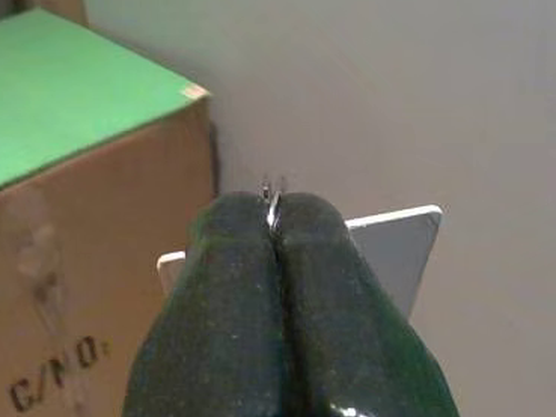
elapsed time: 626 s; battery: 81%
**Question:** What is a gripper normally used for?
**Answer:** It is used to grasp and hold objects.

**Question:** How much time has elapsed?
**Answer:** 626 s

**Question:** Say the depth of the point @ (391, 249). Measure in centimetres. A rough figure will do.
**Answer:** 12 centimeters.

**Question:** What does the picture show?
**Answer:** Two dark gripper fingers are pressed together in front of a flat grey panel with a white edge, with a green-topped cardboard box on the left and a plain grey surface behind.

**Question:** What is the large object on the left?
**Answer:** A cardboard box

